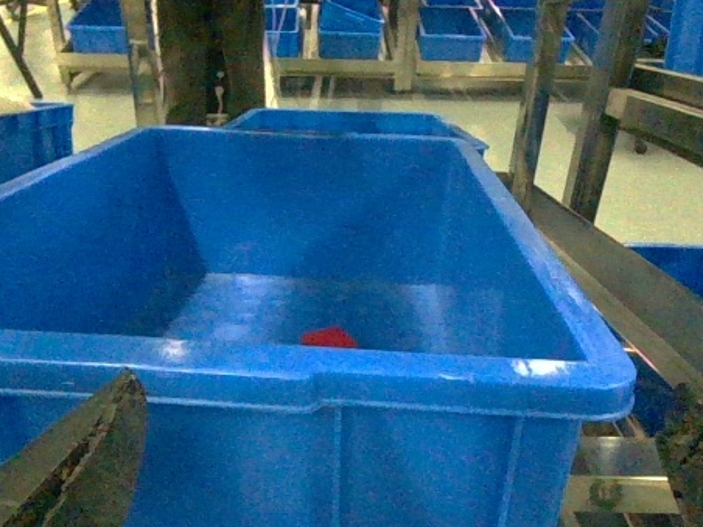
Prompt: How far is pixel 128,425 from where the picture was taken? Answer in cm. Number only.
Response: 9.1

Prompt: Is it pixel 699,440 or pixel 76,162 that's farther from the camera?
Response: pixel 76,162

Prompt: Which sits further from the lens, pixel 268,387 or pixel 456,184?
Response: pixel 456,184

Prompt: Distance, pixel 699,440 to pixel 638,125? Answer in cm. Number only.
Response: 91.4

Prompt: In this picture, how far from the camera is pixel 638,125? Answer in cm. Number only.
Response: 89.8

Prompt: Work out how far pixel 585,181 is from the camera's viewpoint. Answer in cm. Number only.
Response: 105.2

